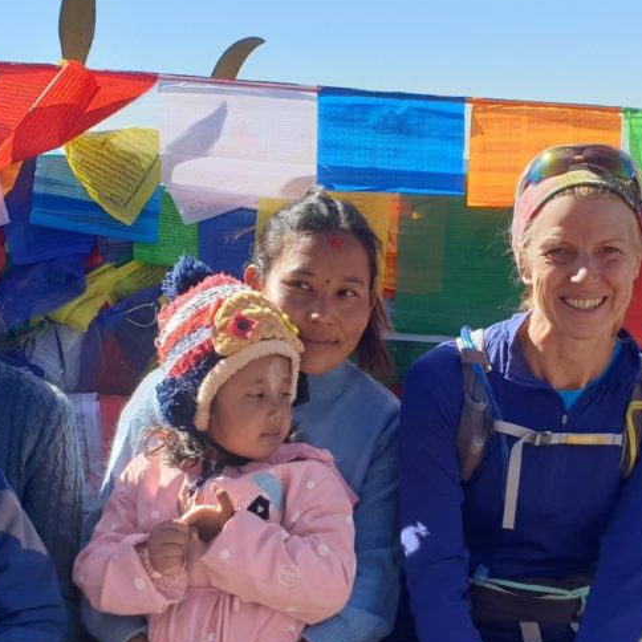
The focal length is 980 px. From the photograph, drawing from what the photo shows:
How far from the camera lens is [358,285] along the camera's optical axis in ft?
8.95

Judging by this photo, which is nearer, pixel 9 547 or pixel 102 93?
pixel 9 547

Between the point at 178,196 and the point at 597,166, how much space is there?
1.65m

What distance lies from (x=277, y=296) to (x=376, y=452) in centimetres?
51

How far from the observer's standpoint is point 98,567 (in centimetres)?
222

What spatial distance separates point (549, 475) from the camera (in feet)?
8.26

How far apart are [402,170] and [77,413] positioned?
1506mm

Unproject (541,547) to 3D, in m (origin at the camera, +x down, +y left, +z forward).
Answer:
(0.60, -0.58, 2.57)

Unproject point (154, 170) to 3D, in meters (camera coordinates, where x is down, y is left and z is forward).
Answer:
(-0.57, 0.63, 3.69)

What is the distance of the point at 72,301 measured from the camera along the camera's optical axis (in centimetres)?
362

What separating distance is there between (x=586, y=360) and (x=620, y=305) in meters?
0.17

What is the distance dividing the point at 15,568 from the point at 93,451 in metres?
1.40

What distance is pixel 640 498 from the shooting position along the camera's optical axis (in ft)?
8.11

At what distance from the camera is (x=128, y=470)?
2.45 m

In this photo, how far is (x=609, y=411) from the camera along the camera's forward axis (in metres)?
2.53

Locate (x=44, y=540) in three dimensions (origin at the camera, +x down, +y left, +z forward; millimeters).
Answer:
(568, 715, 2544)

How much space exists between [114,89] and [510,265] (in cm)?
161

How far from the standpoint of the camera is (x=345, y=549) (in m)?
2.23

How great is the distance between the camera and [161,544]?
2.13m

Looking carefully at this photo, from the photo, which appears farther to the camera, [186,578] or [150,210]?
[150,210]

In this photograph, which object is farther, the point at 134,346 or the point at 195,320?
the point at 134,346
